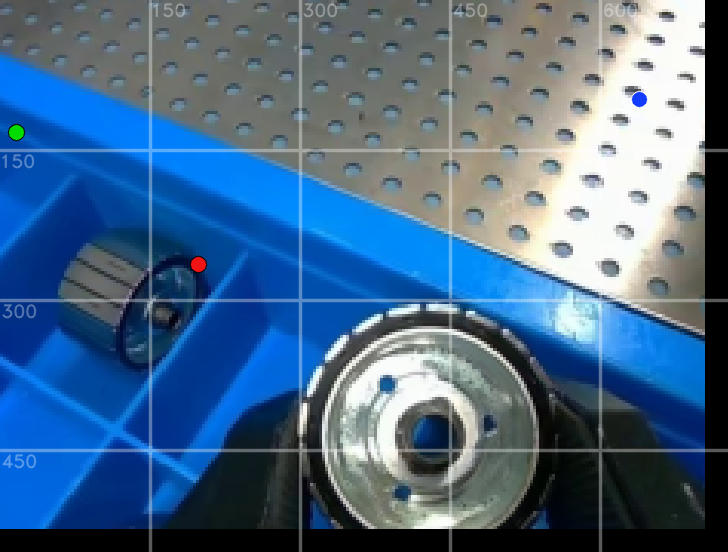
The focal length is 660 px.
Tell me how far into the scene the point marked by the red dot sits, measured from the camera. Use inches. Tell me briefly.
The point marked by the red dot sits about 7.2 in away.
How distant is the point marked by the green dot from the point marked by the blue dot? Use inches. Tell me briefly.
The distance is about 9.1 in.
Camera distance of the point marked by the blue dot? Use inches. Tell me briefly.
10.7 in or so.
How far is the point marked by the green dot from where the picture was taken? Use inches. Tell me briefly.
Somewhere near 7.2 in.
